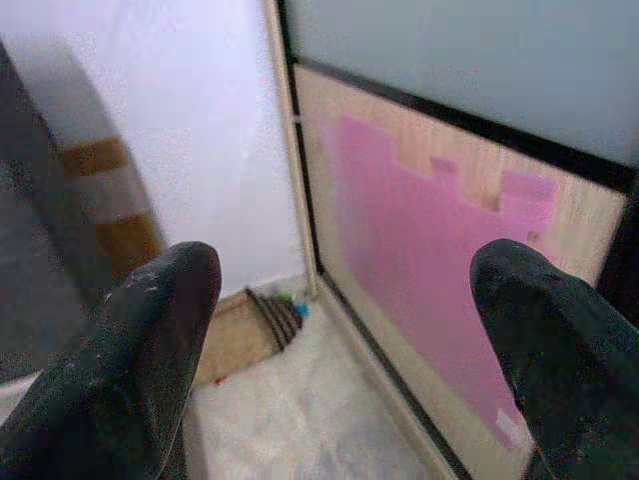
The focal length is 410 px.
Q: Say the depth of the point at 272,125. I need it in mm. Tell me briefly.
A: Estimated at 969 mm.
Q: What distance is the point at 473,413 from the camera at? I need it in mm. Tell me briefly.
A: Roughly 580 mm.
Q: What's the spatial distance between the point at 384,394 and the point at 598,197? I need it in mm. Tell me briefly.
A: roughly 689 mm
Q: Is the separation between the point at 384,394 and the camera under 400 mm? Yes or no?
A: no
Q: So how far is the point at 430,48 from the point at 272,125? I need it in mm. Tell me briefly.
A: Somewhere around 575 mm.
